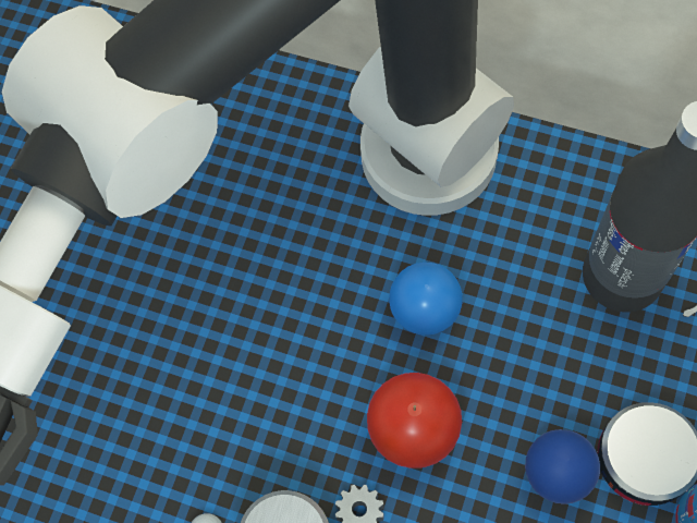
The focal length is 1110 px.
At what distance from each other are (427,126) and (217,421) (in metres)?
0.329

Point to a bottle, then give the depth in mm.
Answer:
(655,214), 859 mm

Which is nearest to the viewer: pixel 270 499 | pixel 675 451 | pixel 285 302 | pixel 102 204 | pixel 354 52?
pixel 102 204

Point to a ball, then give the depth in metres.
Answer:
(562,466), 0.930 metres

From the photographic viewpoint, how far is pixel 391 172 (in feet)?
3.498

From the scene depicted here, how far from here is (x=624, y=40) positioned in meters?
1.202

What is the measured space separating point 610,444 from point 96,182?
1.645ft

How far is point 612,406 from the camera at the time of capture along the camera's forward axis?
1010 millimetres

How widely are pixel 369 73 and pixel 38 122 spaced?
1.113 feet

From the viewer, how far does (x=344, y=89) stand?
3.746 feet

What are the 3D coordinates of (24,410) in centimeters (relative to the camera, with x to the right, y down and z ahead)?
(-21.2, 9.7, 71.9)

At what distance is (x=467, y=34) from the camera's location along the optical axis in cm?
85.1

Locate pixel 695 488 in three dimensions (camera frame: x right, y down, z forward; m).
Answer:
(0.285, 0.186, 0.922)

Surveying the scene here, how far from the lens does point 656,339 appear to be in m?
1.031

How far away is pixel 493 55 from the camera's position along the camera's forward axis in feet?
4.293

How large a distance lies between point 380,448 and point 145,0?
771mm

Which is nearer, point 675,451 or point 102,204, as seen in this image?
point 102,204

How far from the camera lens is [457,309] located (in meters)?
1.005

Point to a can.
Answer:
[650,453]

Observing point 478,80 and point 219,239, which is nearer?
point 478,80
